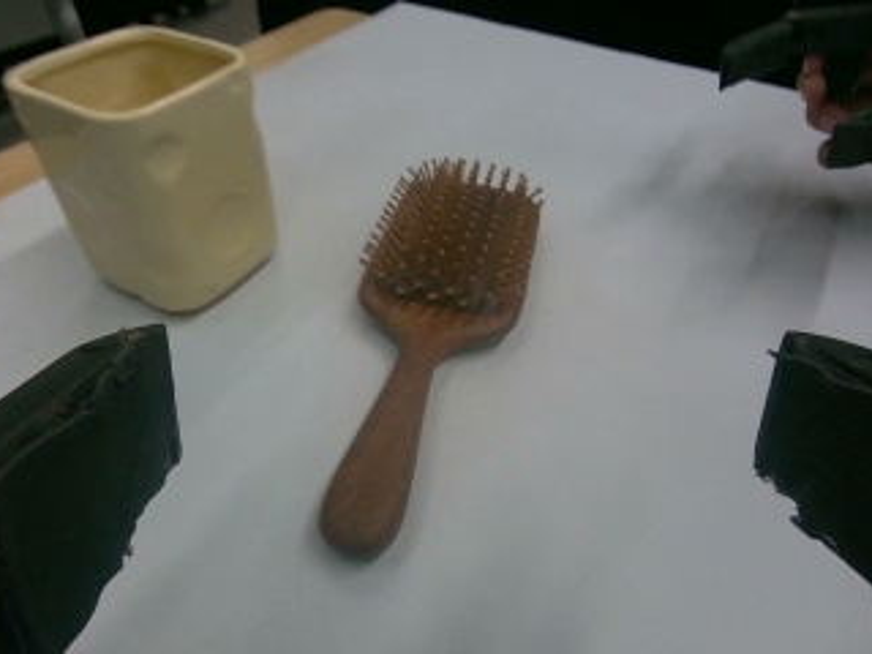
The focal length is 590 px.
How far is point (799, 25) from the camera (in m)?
0.315
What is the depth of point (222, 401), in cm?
26.9
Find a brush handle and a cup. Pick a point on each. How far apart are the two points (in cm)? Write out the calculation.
Brush handle: at (369, 491), depth: about 21.8 cm
Cup: at (156, 213), depth: about 25.7 cm
Offset in the image plane: about 14.6 cm
Depth offset = 25.7 - 21.8 = 3.9 cm
Straight-line distance = sqrt(offset in the image plane^2 + depth offset^2) = sqrt(14.6^2 + 3.9^2) = 15.1 cm
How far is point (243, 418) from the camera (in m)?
0.263
